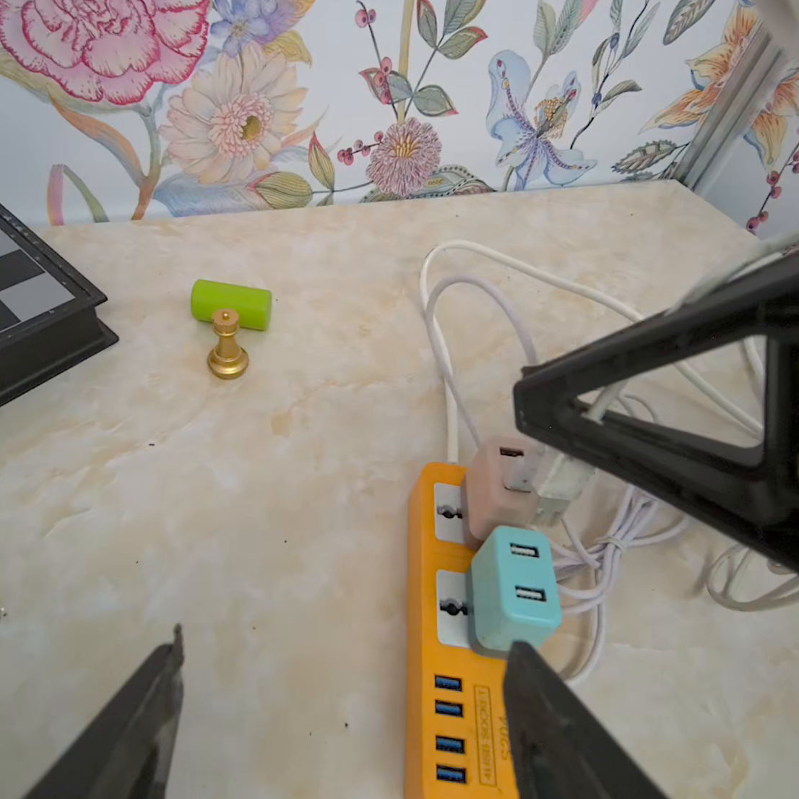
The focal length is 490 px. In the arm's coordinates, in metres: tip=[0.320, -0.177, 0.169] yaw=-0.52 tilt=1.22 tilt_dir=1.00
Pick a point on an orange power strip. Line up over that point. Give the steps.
Orange power strip: at (487, 732)
Going straight down, the gripper lands at: (298, 786)
Offset right in the picture ≈ 0.077 m
Offset up in the picture ≈ 0.015 m
Picture right, in the arm's axes = (cos(yaw), sin(yaw)) = (cos(-0.52), sin(-0.52)) = (0.868, -0.497)
Picture up, in the arm's axes = (-sin(yaw), cos(yaw)) = (0.497, 0.868)
Move = offset right × picture right + offset up × picture up = 0.077 × (0.868, -0.497) + 0.015 × (0.497, 0.868) = (0.074, -0.025) m
New position = tip + move = (0.320, -0.177) + (0.074, -0.025) = (0.394, -0.202) m
Distance to move = √(0.074² + (-0.025)²) = 0.078 m
Lined up to begin with (within 0.02 m)? 0.078 ≥ 0.02, so no
